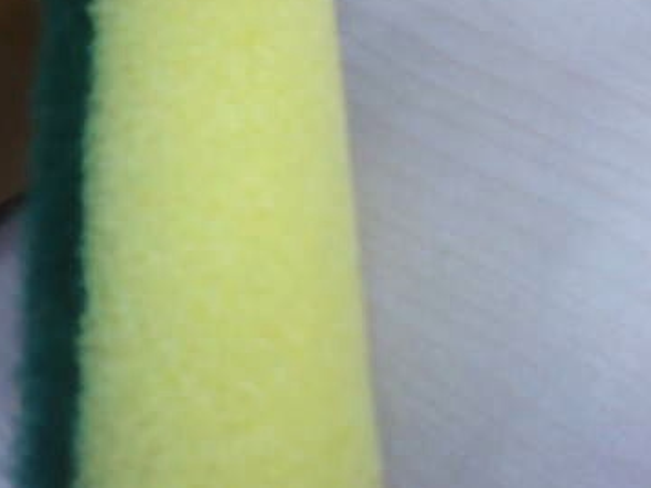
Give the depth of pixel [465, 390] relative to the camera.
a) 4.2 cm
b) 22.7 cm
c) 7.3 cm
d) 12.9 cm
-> d
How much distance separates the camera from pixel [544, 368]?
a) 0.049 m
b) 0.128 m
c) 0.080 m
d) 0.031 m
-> b
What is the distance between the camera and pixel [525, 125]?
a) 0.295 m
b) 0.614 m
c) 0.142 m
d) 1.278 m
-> c
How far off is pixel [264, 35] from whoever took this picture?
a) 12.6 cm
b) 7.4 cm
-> b
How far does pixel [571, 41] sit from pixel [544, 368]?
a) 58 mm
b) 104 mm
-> a
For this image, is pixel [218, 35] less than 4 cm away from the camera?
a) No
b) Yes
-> a
